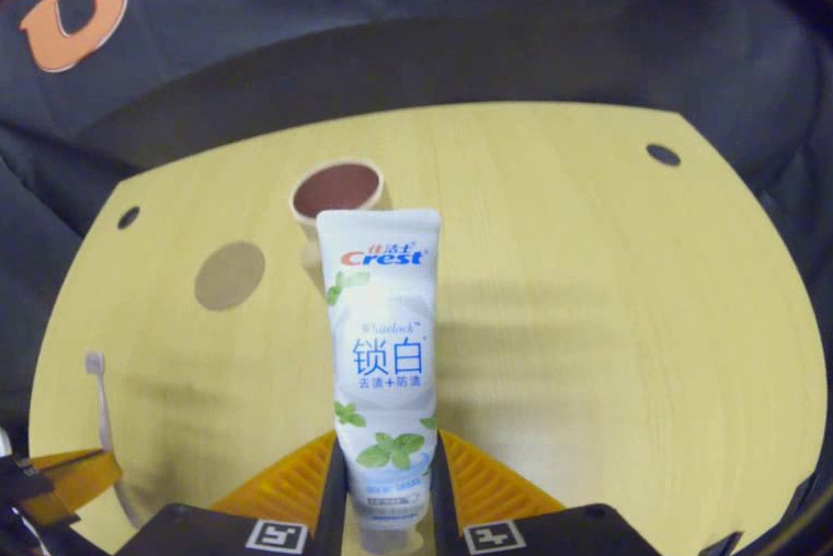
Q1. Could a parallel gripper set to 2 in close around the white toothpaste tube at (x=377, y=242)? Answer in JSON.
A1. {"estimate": true}

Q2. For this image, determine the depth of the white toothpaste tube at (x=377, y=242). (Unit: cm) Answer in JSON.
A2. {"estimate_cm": 11.8}

